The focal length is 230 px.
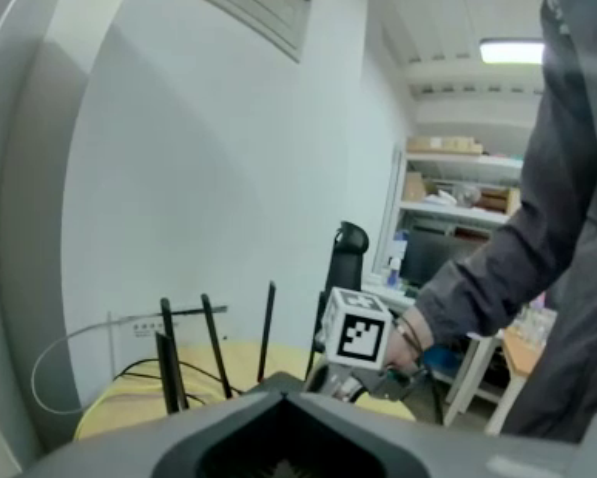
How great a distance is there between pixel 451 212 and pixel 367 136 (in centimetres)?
85.7

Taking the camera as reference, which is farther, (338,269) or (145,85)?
(338,269)

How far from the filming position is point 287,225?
737 millimetres

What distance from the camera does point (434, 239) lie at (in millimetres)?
1560

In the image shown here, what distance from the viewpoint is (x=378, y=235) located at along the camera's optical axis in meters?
1.842

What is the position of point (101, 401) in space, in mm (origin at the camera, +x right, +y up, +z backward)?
(-311, -242, -233)

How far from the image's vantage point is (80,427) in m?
0.177

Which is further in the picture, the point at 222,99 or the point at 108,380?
the point at 222,99

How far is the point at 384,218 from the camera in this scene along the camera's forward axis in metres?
1.882

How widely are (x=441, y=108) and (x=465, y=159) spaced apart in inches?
35.17

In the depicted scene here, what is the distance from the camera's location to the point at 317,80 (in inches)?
29.80

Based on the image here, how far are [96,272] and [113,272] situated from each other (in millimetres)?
34

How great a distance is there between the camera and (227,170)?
0.563m

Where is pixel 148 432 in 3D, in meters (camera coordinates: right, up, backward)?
(-0.050, -0.063, -0.052)

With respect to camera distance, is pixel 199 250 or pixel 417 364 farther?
pixel 199 250

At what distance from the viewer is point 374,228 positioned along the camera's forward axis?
176.3 cm

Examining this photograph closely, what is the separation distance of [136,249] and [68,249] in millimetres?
134

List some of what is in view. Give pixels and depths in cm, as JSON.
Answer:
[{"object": "antennas", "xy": [168, 355], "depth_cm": 15.6}]
